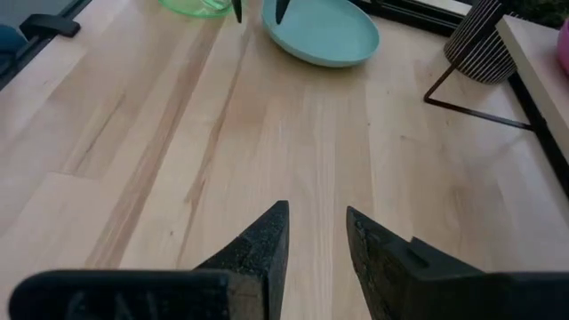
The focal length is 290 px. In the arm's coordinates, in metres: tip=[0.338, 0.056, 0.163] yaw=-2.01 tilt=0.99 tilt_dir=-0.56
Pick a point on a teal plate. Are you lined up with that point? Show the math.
Teal plate: at (326, 34)
Spot straight below the gripper: (264, 297)
Error right in the image ≈ 0.080 m
Error up in the image ≈ 0.396 m
Image right, in the arm's axes = (cos(yaw), sin(yaw)) = (cos(-2.01), sin(-2.01)) = (-0.425, -0.905)
Image up, in the arm's axes = (-sin(yaw), cos(yaw)) = (0.905, -0.425)
Move = error right × image right + error up × image up = 0.080 × (-0.425, -0.905) + 0.396 × (0.905, -0.425) = (0.324, -0.241) m
New position = tip + move = (0.338, 0.056) + (0.324, -0.241) = (0.662, -0.185) m
Distance to move = √(0.324² + (-0.241)²) = 0.404 m
Lined up (within 0.02 m)? 0.404 ≥ 0.02, so no
